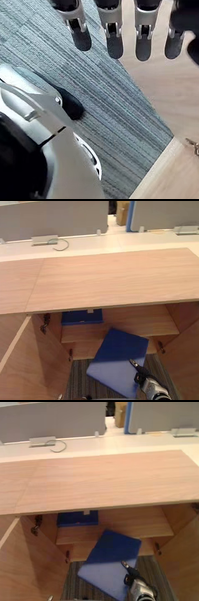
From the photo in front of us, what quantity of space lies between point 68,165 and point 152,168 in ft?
1.936

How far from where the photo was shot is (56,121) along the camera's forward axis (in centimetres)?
13.8

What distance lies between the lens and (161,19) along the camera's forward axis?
0.803ft

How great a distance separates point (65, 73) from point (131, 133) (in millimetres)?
283

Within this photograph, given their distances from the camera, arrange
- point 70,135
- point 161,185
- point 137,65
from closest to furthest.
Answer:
point 70,135 < point 137,65 < point 161,185

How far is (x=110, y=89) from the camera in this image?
24.87 inches

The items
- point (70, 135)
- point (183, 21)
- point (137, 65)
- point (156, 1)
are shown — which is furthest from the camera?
point (137, 65)

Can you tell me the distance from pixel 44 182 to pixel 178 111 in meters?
0.374

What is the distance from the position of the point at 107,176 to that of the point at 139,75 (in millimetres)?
347

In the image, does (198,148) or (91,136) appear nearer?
(198,148)

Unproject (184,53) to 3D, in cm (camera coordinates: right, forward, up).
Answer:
(11.6, 24.6, 6.3)

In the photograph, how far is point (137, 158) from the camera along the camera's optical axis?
64.8 centimetres

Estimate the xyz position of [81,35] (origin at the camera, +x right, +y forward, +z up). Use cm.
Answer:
(-1.3, 14.9, 4.8)

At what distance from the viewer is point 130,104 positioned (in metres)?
0.639

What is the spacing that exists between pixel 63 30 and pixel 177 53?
524mm

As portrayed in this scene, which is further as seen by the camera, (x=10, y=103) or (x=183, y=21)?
(x=10, y=103)

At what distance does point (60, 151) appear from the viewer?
120 mm

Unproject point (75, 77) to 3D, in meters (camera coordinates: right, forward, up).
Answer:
(-0.071, 0.621, 0.067)

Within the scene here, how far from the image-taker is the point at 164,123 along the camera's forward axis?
2.139ft

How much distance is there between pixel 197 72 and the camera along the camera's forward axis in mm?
248

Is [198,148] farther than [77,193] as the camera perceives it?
Yes

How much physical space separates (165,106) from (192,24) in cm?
45.6

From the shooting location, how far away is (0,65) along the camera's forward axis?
0.602 metres
